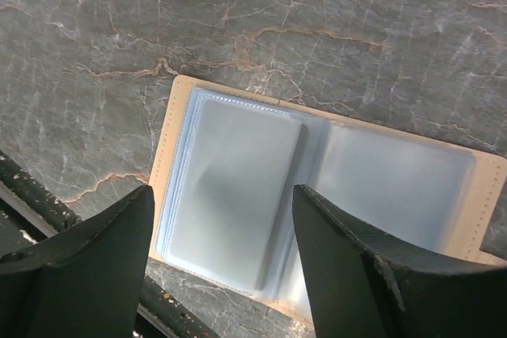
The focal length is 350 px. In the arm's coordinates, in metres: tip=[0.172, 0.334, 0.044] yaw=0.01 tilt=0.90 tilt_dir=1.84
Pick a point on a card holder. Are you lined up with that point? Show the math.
Card holder: at (249, 145)
Where the gripper would land if it went straight down: (240, 185)
Gap right in the picture ≈ 0.005 m
Gap up in the picture ≈ 0.020 m
Picture right, in the arm's axes = (cos(yaw), sin(yaw)) = (cos(0.01), sin(0.01)) = (1.000, 0.010)
Picture up, in the arm's axes = (-sin(yaw), cos(yaw)) = (-0.010, 1.000)
Move = gap right * picture right + gap up * picture up = 0.005 * (1.000, 0.010) + 0.020 * (-0.010, 1.000) = (0.005, 0.020) m
Target = tip + move = (0.172, 0.334) + (0.005, 0.020) = (0.177, 0.354) m
Distance to move = sqrt(0.005^2 + 0.020^2) = 0.021 m
Lined up (within 0.02 m)? 0.021 >= 0.02, so no
